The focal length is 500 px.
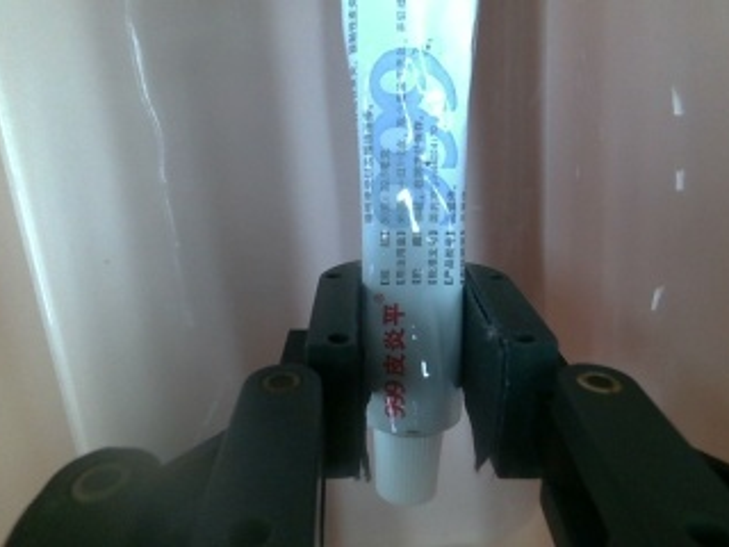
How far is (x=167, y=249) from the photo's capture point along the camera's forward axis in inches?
5.43

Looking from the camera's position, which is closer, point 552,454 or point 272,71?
point 552,454

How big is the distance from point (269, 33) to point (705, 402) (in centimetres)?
15.7

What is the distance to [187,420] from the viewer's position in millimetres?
151

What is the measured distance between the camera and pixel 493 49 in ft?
0.40

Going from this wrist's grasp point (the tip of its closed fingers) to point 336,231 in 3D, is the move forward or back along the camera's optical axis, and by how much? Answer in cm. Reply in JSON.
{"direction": "forward", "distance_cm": 2.2}

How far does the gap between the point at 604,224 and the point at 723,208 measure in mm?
31

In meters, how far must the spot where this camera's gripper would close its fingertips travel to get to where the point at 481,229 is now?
0.04

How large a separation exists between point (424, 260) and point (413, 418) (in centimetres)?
3.1

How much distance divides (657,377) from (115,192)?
0.16 m

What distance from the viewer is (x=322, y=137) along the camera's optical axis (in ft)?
0.42

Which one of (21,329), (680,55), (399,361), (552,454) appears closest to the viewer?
(552,454)

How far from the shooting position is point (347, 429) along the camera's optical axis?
0.08 metres

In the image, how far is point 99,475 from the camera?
0.193 ft

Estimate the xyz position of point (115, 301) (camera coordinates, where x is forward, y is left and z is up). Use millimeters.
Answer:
(142, 72, -8)

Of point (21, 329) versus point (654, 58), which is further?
point (21, 329)

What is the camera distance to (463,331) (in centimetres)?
9.5

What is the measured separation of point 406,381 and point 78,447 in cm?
12.0

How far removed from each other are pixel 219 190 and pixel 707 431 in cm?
15.6

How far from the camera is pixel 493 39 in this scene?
0.12 meters

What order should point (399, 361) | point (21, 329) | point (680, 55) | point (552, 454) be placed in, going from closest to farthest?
point (552, 454) < point (399, 361) < point (680, 55) < point (21, 329)

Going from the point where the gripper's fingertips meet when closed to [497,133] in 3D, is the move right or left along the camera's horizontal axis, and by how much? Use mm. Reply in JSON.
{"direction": "right", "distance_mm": 25}

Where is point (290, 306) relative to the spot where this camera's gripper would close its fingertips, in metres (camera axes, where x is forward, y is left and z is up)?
(0.028, 0.030, -0.003)

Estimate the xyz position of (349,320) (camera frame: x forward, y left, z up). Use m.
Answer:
(0.083, 0.002, -0.008)

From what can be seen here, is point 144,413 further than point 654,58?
Yes

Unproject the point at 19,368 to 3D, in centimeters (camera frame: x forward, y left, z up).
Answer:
(15.0, 10.5, -2.9)

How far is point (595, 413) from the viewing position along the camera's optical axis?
0.209ft
